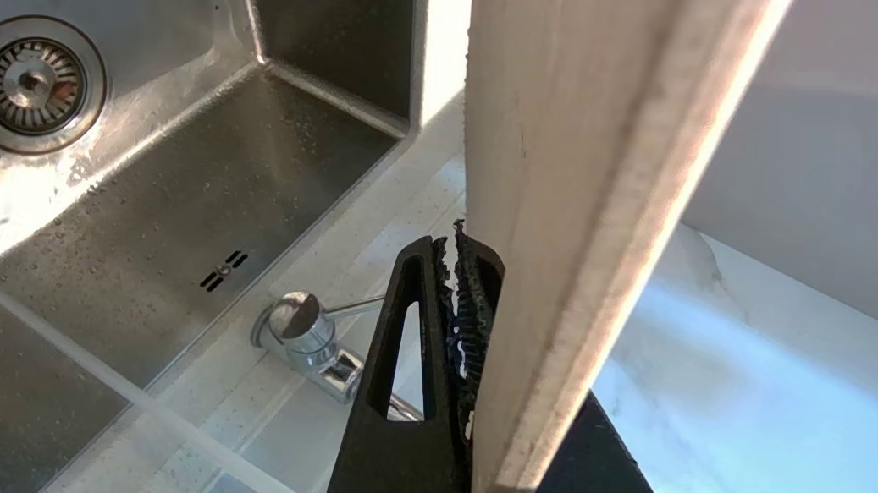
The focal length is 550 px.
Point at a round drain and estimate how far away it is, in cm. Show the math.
Position in the image: (33, 75)
Opposite edges: (33, 16), (33, 153)
Span in pixels = 153 - 16 = 137 px
Physical span ≈ 11.3 cm
Depth = focal length · physical span / span in pixels = 550 · 11.3 / 137 = 45.4 cm
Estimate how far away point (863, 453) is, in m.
0.54
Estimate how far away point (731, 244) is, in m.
0.69
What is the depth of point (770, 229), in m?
0.64
